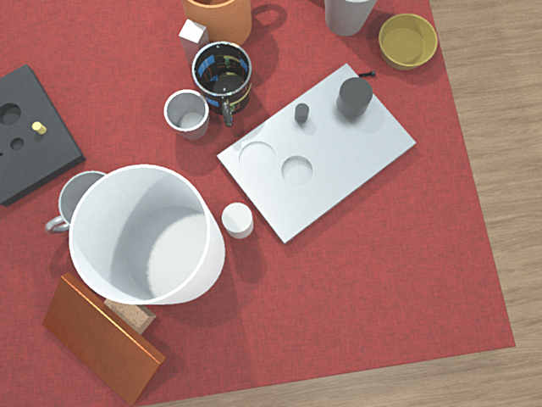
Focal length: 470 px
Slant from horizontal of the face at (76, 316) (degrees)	40
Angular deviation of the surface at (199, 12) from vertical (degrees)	0
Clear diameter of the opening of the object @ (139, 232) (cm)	13
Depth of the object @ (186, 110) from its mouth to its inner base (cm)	5
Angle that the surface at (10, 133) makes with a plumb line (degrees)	90
